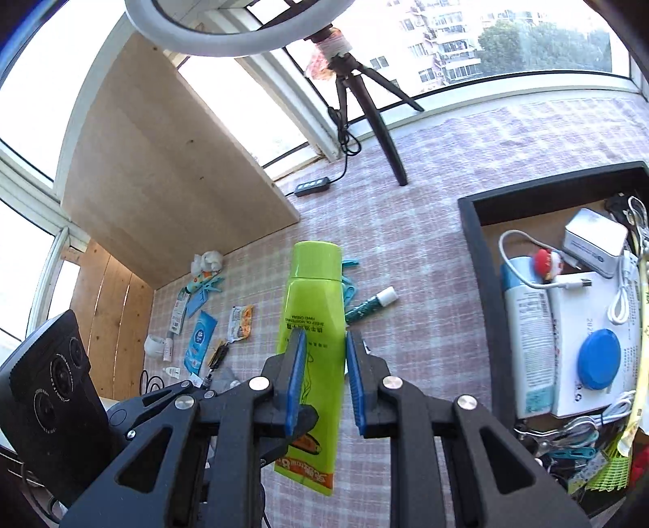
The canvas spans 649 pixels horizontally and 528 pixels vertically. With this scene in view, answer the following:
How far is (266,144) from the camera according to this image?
0.430 m

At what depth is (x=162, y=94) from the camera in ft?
0.702

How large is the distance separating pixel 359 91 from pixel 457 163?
15.8 cm

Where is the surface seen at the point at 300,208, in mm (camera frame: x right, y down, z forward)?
(-40, -106, 402)

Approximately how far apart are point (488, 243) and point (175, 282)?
65.8cm

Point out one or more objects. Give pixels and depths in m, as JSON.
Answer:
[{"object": "pale wooden board", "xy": [170, 150], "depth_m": 0.284}]

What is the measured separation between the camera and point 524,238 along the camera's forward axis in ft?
0.658

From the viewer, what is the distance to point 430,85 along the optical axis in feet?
1.024

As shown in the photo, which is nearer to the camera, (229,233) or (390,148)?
(390,148)

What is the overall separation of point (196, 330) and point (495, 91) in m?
0.702

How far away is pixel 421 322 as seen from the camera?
238mm

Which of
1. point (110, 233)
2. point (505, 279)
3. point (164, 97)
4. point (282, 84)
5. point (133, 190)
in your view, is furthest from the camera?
point (110, 233)

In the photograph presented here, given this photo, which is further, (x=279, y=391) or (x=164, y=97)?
(x=164, y=97)

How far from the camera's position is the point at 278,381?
0.265 ft

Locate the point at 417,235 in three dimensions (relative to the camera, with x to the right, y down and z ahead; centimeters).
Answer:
(10.7, -4.4, 27.7)

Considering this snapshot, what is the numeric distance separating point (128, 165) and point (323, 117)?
1.109 feet

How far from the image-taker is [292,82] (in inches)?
11.23

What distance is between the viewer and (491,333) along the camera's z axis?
17.3 centimetres
